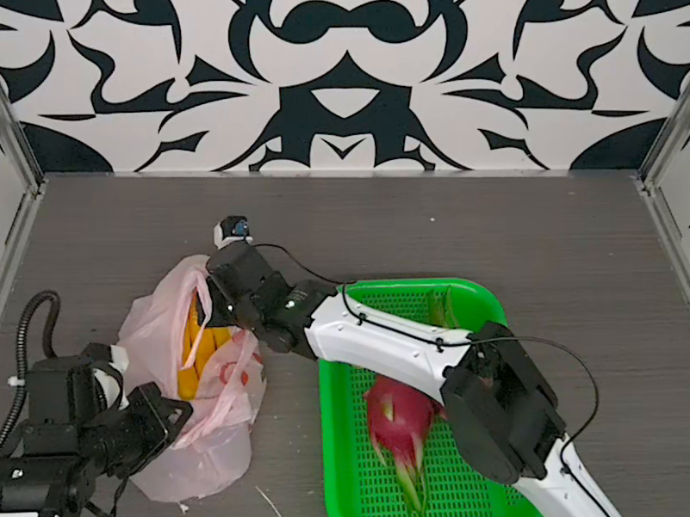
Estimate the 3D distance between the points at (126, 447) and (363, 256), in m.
0.547
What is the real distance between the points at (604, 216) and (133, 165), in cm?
90.3
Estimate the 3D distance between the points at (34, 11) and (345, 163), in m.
0.595
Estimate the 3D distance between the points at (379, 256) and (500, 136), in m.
0.353
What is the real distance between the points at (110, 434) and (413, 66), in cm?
77.0
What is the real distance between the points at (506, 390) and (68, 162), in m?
0.969
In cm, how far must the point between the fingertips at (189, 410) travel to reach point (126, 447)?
13.2
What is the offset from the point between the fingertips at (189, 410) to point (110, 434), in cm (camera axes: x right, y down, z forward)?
-5.5, -1.0, -13.6
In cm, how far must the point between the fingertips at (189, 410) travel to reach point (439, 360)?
35.5
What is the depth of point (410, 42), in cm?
108.1
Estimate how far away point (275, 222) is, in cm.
124.4
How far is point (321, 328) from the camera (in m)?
0.691
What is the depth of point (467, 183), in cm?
127.7
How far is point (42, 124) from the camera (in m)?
1.195
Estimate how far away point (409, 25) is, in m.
1.061
